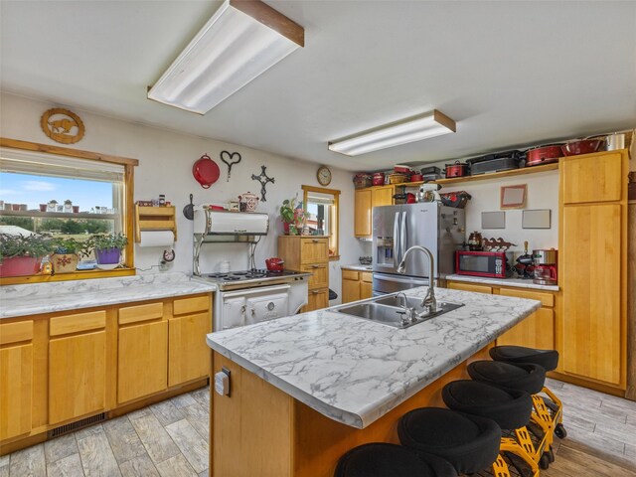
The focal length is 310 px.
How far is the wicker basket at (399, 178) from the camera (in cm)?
459.8
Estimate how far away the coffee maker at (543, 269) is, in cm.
319.5
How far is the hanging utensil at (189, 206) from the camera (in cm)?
329.7
